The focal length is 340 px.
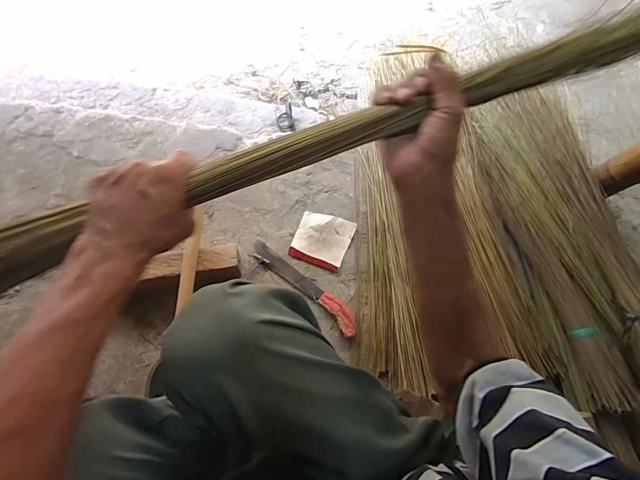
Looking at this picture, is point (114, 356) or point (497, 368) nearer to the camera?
point (497, 368)

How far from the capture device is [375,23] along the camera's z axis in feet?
5.142

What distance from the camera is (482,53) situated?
1033 mm

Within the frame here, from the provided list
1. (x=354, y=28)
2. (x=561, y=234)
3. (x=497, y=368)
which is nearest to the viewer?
(x=497, y=368)

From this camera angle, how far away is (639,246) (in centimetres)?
89.0

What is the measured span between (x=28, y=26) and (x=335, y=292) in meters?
1.950

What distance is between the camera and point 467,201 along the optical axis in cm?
84.0

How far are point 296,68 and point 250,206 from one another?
839 millimetres

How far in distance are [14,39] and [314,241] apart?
5.765 feet

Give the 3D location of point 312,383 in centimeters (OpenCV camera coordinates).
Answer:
(-0.7, 13.8, 33.1)

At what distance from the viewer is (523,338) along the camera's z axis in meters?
0.719

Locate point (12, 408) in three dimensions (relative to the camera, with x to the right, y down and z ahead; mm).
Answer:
(-196, 107, 218)

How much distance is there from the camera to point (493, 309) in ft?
2.398

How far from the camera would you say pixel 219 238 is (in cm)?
84.1

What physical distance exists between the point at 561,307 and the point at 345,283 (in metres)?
0.483

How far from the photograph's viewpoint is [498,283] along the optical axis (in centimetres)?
76.3

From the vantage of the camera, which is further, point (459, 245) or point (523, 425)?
point (459, 245)

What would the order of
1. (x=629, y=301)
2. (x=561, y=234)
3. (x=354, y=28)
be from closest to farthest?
(x=629, y=301), (x=561, y=234), (x=354, y=28)

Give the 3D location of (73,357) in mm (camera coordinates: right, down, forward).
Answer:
(-185, 88, 256)

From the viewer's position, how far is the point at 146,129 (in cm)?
91.5

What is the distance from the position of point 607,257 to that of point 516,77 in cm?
61.3

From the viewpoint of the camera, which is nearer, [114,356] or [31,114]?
[114,356]

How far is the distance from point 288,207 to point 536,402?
66.6 centimetres
